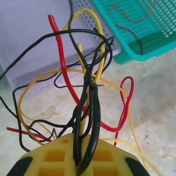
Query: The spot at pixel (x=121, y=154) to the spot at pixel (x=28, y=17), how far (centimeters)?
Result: Looks like 44.8 centimeters.
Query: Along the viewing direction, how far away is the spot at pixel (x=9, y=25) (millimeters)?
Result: Looks like 379 millimeters.
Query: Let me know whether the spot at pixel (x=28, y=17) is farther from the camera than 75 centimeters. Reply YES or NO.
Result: NO.
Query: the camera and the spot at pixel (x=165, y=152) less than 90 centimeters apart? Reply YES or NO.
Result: YES.
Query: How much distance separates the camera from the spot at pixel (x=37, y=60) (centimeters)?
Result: Estimated at 36.7 centimeters.
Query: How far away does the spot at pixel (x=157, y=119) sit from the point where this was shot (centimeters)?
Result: Depth: 39.4 centimeters.
